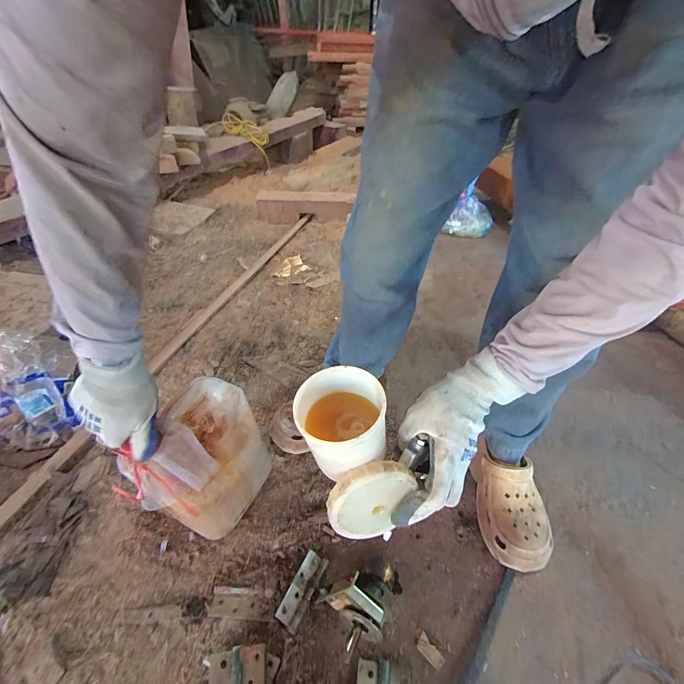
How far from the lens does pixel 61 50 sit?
168mm

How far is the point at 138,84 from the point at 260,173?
2025mm

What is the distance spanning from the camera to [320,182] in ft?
5.642

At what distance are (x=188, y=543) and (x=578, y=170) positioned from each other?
2.711ft

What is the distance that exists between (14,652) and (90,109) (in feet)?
2.470

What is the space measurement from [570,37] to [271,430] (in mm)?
740

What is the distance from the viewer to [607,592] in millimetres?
539

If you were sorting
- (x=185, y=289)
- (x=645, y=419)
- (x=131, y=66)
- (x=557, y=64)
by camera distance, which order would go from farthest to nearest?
1. (x=185, y=289)
2. (x=645, y=419)
3. (x=557, y=64)
4. (x=131, y=66)

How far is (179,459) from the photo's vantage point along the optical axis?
1.400 feet

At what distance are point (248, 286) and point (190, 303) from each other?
0.679ft

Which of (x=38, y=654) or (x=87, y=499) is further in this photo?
(x=87, y=499)

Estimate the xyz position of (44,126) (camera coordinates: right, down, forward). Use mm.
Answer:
(-180, -130, 191)

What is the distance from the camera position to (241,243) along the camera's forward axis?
1423 mm

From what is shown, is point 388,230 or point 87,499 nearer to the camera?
point 388,230

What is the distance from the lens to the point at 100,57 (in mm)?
176

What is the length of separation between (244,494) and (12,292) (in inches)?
36.83

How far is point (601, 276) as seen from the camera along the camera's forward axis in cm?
25.2

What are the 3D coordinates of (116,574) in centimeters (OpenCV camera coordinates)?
(-38.7, 40.0, 54.3)

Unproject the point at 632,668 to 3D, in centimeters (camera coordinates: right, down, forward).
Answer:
(43.5, 48.9, 47.4)

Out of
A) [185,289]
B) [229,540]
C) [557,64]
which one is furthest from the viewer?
[185,289]

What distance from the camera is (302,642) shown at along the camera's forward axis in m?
0.491

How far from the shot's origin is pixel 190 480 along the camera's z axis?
1.413 ft

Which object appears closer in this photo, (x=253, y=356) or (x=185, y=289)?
(x=253, y=356)
